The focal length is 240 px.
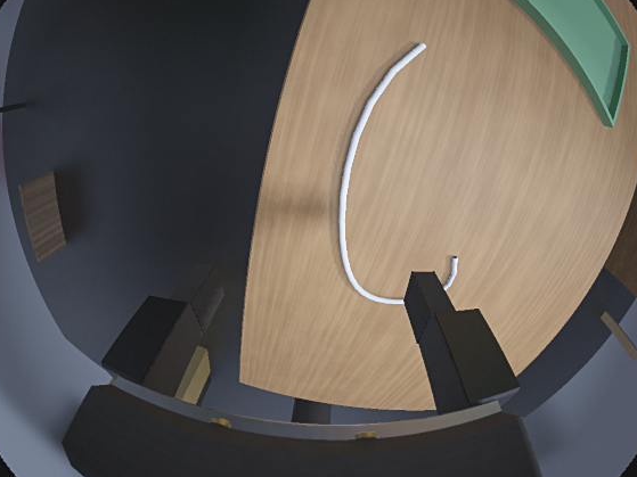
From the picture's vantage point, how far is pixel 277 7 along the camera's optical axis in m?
0.651

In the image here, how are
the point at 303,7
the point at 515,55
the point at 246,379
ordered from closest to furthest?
the point at 515,55, the point at 246,379, the point at 303,7

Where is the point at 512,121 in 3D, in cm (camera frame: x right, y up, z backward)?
(17.2, 10.2, -14.7)

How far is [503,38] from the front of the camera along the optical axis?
0.369 ft

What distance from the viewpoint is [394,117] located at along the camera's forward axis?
163 mm

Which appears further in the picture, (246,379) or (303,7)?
(303,7)

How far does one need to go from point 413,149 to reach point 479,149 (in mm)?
62

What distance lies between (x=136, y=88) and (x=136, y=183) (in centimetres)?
52.8

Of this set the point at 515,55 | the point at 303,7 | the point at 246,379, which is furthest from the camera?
the point at 303,7

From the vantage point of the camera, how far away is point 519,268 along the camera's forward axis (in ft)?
0.689

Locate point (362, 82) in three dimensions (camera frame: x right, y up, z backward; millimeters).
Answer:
(33, 117, -153)

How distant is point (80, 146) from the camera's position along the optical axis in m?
0.957

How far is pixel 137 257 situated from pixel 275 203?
159.8cm

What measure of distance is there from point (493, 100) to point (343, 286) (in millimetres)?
225

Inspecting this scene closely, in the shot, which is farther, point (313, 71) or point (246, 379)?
point (246, 379)

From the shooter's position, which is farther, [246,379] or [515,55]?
[246,379]

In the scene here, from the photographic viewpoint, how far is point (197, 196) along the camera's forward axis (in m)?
1.059

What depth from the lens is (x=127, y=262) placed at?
132.1cm

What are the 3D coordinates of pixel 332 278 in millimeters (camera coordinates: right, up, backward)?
(13, -39, -232)

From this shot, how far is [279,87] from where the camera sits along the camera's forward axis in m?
0.819

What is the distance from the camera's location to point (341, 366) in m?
0.298

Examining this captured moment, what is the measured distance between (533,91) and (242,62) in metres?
1.013

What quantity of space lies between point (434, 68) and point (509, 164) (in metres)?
0.109
